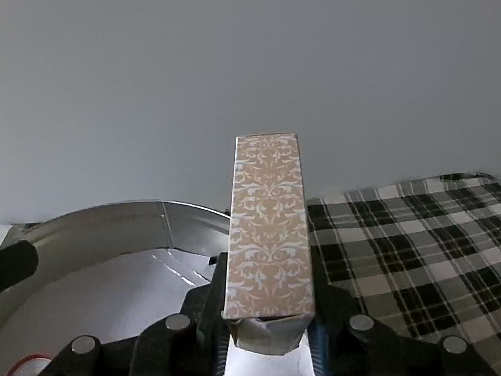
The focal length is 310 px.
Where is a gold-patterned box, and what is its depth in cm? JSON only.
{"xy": [269, 233], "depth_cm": 9.5}
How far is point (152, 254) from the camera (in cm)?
26.7
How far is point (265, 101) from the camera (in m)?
0.306
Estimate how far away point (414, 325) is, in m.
0.197
